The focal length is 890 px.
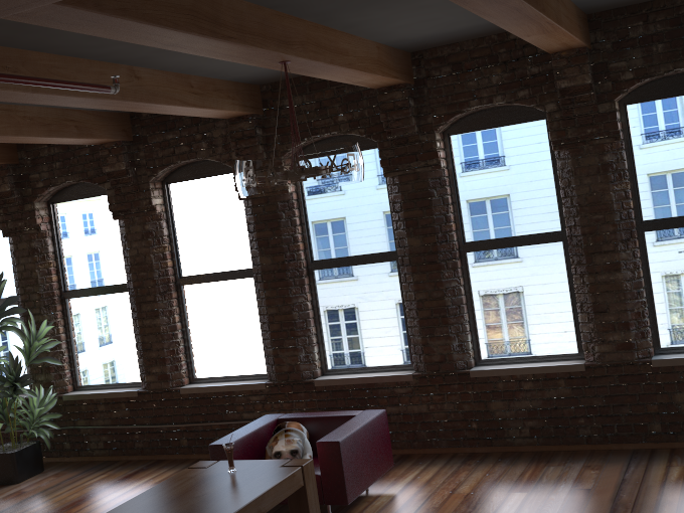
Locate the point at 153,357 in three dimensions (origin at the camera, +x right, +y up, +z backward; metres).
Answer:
(-1.85, -0.99, -8.85)

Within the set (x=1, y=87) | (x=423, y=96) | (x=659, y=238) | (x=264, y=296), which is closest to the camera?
(x=1, y=87)

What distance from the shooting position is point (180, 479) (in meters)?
5.96

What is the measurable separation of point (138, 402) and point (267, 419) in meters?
2.31

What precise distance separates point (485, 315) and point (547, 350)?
59cm

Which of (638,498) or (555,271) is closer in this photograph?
(638,498)

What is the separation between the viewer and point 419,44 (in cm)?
707

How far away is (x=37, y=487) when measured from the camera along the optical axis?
8.53 m

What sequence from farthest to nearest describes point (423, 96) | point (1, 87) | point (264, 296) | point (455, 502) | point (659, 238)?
point (264, 296) → point (423, 96) → point (659, 238) → point (455, 502) → point (1, 87)

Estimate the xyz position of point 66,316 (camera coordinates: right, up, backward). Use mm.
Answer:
(-2881, -622, -9458)

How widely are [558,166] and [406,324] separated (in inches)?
75.8

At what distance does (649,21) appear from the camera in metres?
6.56

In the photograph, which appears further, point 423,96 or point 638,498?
point 423,96

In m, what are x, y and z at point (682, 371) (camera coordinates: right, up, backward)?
(2.59, -0.88, -6.77)

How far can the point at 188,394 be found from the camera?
8.71 meters

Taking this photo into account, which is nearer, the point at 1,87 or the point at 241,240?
the point at 1,87

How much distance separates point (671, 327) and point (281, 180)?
354 cm

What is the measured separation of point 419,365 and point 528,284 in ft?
3.85

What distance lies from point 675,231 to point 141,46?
4.20m

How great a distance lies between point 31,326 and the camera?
9.46 m

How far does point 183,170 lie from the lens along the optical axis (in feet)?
28.4

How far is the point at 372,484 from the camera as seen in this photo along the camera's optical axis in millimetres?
7077

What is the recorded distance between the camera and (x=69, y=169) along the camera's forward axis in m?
9.00
